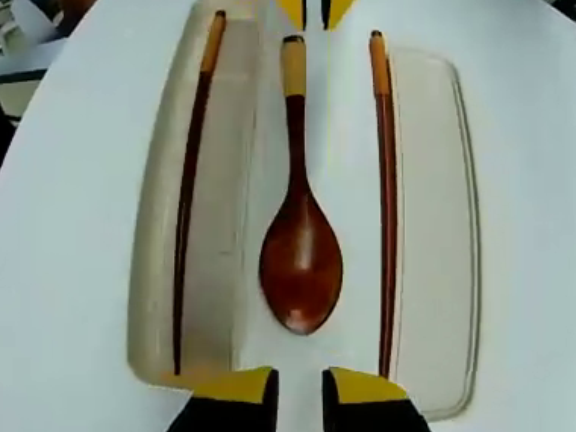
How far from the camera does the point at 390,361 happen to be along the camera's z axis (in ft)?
0.475

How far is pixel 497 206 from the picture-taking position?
0.170 m

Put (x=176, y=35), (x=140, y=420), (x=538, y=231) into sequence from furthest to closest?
(x=176, y=35) > (x=538, y=231) > (x=140, y=420)

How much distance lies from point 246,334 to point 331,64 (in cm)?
16.9

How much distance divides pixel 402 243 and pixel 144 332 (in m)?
0.141

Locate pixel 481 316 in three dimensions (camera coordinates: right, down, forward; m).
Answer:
(0.110, 0.057, 0.152)

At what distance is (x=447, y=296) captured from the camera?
0.155 m

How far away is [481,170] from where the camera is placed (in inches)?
6.93

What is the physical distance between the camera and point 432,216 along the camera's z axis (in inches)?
6.54

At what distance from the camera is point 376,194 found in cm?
16.8

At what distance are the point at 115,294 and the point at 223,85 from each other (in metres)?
0.135

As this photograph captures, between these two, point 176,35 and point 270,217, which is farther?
point 176,35

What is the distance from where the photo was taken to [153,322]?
143 mm

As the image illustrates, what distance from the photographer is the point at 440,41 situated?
0.206 meters

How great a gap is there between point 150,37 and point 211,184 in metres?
0.135

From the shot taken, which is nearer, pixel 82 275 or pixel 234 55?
pixel 82 275

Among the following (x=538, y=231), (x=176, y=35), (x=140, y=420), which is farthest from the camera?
(x=176, y=35)

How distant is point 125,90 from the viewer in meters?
0.181

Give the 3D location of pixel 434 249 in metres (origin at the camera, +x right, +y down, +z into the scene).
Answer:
(0.080, 0.018, 0.161)

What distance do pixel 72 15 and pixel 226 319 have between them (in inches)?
24.14

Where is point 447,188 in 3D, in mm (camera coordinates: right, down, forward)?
(94, -17, 171)
